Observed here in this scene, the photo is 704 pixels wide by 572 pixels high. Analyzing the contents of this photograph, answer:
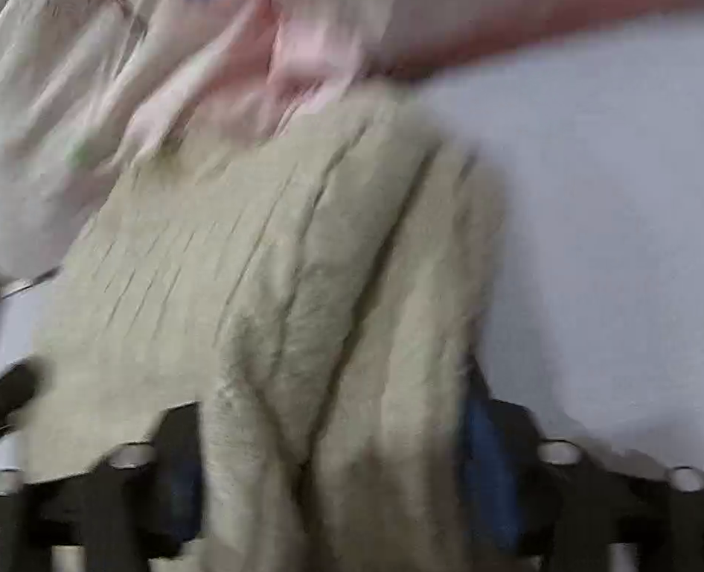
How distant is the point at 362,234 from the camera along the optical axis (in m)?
0.123

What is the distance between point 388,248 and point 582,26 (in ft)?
0.486

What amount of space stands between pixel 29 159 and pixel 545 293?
35.9 cm

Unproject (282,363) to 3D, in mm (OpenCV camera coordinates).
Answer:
(-17, 19, 110)

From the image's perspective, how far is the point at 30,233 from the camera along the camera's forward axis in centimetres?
35.7

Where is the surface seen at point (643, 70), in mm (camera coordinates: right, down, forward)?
(123, -88, 148)

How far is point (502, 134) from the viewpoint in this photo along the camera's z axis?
0.175m

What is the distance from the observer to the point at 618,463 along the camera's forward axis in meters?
0.105

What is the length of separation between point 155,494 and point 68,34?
27.5cm

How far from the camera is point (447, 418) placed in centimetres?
10.2

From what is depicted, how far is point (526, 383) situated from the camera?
0.424 ft

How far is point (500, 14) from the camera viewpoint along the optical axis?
17.2cm

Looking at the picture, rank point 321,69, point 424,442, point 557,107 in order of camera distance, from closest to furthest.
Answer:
point 424,442 < point 557,107 < point 321,69

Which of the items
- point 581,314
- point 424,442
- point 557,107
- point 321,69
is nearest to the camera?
point 424,442

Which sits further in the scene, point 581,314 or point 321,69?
point 321,69

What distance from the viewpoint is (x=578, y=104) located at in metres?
0.161

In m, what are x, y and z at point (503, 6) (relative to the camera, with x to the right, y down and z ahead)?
(0.067, -0.122, 0.167)

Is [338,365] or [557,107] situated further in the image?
[557,107]

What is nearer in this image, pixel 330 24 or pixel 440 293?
pixel 440 293

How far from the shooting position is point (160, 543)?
64 millimetres

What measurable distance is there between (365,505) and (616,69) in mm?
188

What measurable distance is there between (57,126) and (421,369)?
0.298 metres

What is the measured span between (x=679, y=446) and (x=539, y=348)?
5.4 cm
